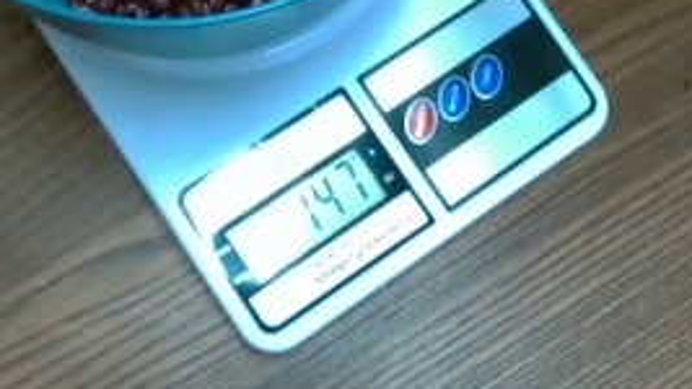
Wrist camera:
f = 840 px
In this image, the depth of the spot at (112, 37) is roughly 0.219 meters.
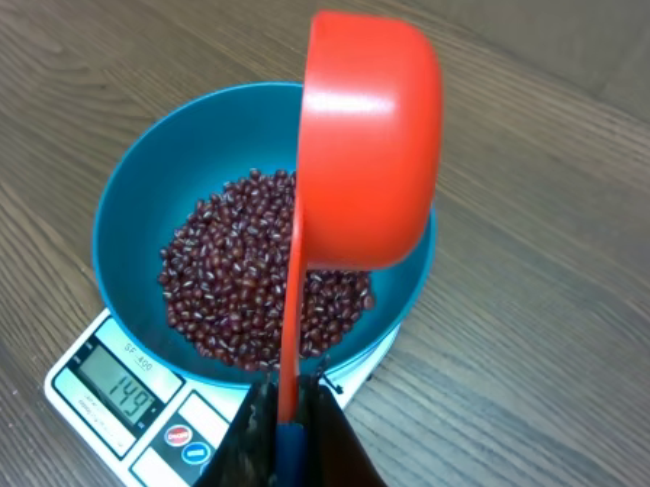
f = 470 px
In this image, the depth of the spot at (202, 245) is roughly 0.273 meters.
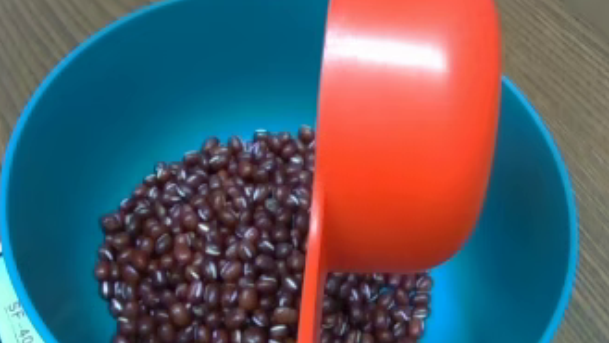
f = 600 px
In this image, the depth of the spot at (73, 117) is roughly 0.198 meters.
